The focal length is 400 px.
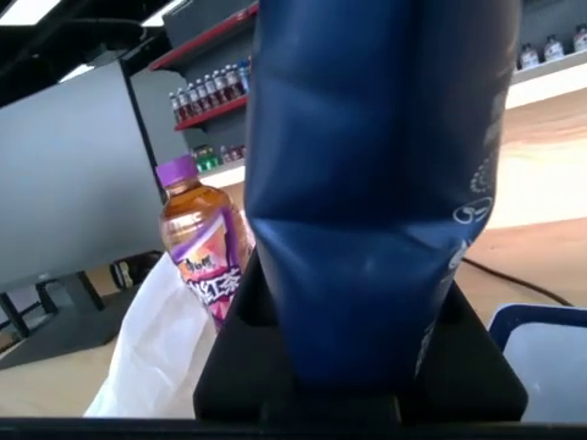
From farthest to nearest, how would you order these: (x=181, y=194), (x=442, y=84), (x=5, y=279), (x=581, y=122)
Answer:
(x=5, y=279) → (x=581, y=122) → (x=181, y=194) → (x=442, y=84)

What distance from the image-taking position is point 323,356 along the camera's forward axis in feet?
0.207

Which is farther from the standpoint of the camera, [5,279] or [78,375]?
[5,279]

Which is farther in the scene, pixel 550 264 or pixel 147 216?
pixel 147 216

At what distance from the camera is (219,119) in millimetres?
2517

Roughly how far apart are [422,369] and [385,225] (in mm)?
32

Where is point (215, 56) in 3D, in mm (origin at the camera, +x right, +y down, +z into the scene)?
(-462, -984, 2434)

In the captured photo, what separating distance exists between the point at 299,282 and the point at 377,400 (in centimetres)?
2.5

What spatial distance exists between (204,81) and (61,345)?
196.9 centimetres

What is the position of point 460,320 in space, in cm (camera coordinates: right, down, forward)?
(3.3, 2.0, 7.9)

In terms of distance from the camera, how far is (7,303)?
3.547 ft

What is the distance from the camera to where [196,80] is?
101.48 inches

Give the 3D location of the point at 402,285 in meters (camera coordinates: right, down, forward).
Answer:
(0.015, 0.009, 0.056)

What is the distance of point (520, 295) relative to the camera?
0.378 m

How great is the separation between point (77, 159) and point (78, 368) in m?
0.312

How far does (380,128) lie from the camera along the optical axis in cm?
4.7

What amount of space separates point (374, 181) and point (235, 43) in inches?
99.00

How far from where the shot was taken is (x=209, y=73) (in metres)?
2.506

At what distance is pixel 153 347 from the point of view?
0.377 metres

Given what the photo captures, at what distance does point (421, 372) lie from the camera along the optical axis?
0.069 meters

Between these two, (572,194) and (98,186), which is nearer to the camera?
(572,194)

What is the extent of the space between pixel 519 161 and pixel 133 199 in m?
0.535

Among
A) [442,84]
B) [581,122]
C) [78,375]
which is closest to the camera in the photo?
[442,84]
